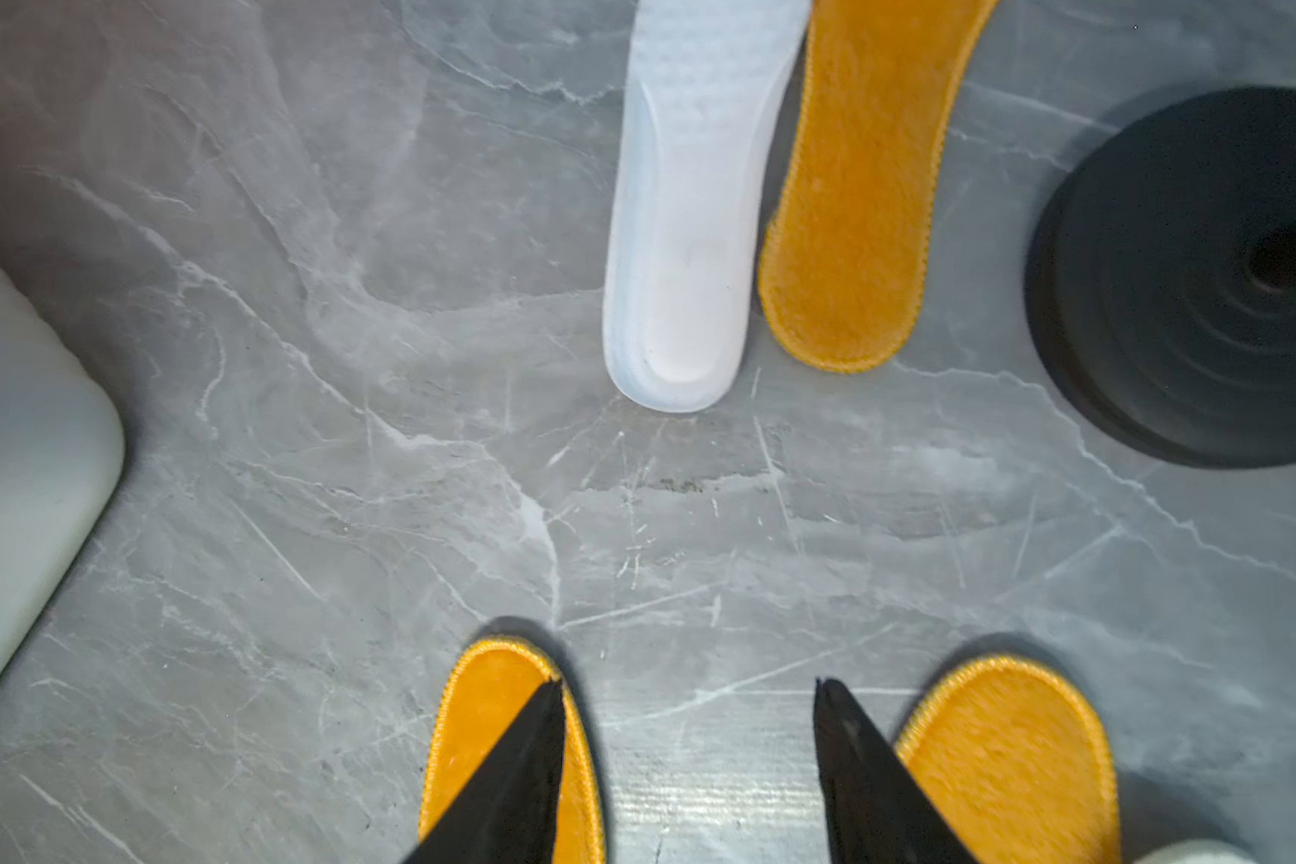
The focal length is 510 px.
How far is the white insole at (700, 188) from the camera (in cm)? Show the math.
True span ≈ 5.9 cm
Endpoints: (617, 172), (759, 200)
Apparent span = √((759 - 617)² + (200 - 172)²) = 145 px
Distance = focal length · true span / apparent span = 510 · 5.9 / 145 = 20.8 cm
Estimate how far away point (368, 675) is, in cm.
22.3
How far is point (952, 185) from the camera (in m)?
0.190
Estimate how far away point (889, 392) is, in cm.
19.1
